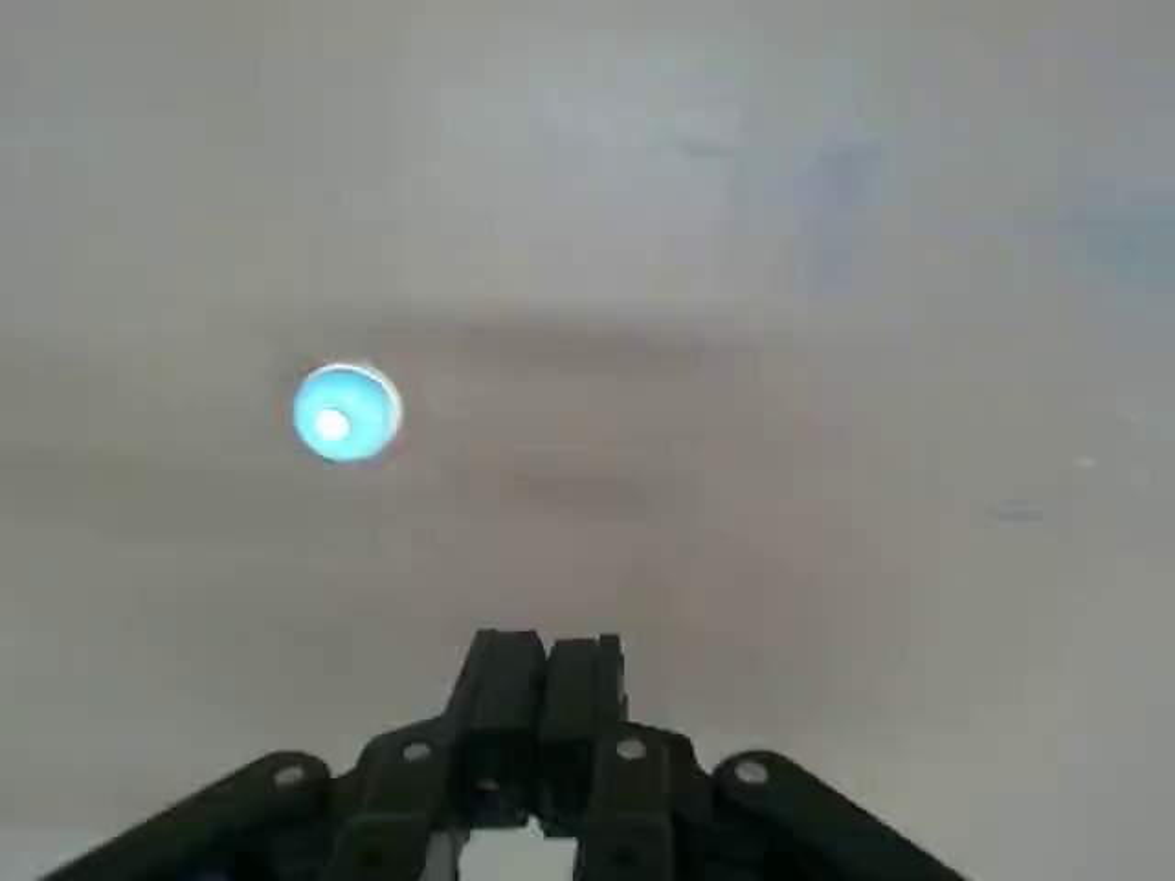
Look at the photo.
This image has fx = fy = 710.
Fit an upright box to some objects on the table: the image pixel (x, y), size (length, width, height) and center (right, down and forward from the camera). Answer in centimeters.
- blue round object: [342, 412]; [6.0, 5.8, 3.8]; [-14.9, -1.8, 44.7] cm

